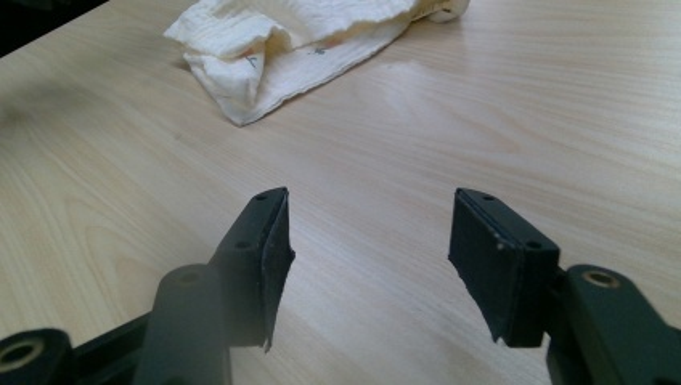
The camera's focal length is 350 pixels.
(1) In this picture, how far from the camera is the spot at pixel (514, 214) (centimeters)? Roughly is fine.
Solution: 8
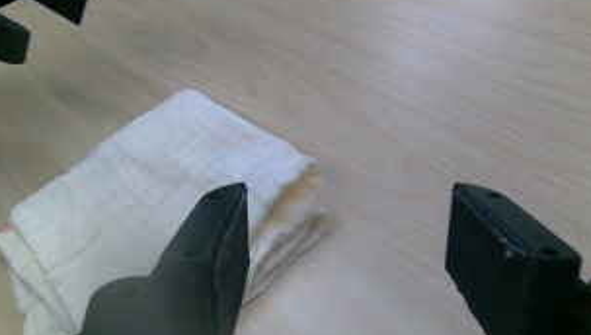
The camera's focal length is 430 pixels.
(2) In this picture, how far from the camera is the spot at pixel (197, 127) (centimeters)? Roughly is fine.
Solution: 25
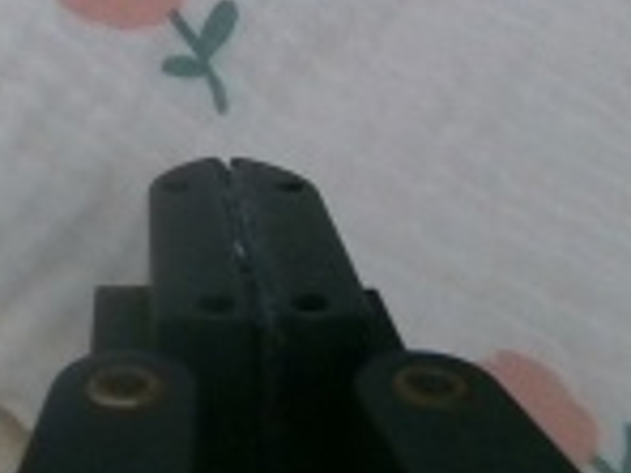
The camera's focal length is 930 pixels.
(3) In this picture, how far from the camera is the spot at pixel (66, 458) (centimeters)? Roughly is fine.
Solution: 6
